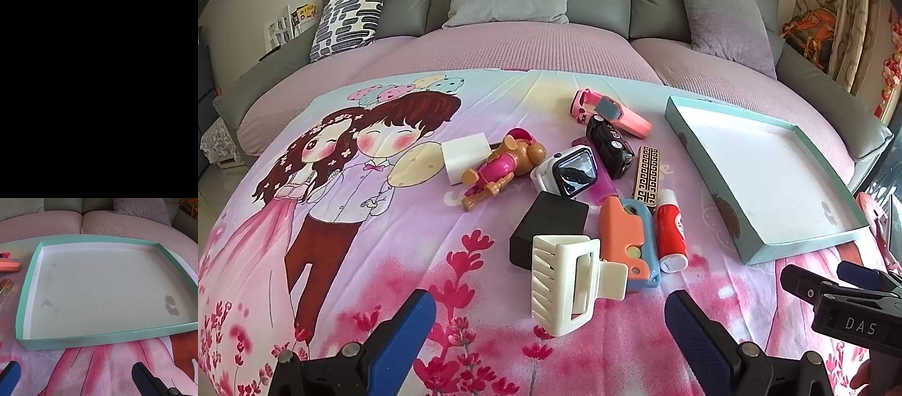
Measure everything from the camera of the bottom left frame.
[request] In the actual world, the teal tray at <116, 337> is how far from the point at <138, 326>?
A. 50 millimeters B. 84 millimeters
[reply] A
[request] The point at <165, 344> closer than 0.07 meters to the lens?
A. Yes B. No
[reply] B
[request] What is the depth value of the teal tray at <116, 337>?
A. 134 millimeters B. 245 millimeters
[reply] A
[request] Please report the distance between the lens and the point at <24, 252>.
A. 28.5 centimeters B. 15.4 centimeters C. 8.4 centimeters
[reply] A
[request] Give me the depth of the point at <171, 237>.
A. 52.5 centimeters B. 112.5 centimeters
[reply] A
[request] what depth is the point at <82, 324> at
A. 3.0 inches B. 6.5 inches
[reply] B
